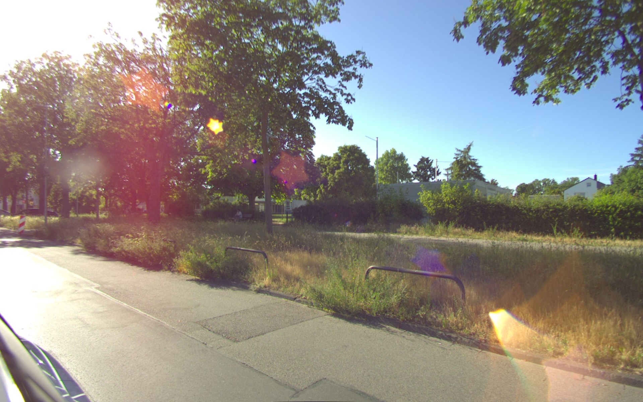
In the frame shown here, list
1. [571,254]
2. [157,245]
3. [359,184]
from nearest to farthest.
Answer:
1. [571,254]
2. [157,245]
3. [359,184]

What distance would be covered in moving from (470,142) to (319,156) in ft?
134

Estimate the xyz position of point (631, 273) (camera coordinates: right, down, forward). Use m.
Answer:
(4.93, 1.12, 5.24)

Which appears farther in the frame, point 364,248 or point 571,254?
point 364,248

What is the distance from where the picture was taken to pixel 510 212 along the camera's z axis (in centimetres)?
1405

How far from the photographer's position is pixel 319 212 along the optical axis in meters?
21.0

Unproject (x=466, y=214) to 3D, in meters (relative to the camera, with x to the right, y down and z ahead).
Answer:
(6.77, 0.63, 15.07)

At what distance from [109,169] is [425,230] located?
18.9 m

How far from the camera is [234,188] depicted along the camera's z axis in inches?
1155

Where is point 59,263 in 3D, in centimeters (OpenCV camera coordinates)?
(-722, 172, 936)

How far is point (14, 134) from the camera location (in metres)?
23.7

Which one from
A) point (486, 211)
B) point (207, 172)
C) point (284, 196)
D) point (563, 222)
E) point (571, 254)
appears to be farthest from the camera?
point (284, 196)

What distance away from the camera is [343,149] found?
40.3 m

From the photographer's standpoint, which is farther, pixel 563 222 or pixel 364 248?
pixel 563 222

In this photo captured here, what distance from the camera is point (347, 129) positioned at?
9.78 m

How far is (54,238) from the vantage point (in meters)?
16.8

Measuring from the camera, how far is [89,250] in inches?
497

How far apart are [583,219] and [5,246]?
2230cm

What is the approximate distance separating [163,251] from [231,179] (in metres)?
14.4

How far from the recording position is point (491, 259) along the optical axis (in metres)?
7.36

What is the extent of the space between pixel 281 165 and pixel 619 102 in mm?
25072

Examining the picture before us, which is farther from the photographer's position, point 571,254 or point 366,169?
point 366,169

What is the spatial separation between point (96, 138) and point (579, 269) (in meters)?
20.3
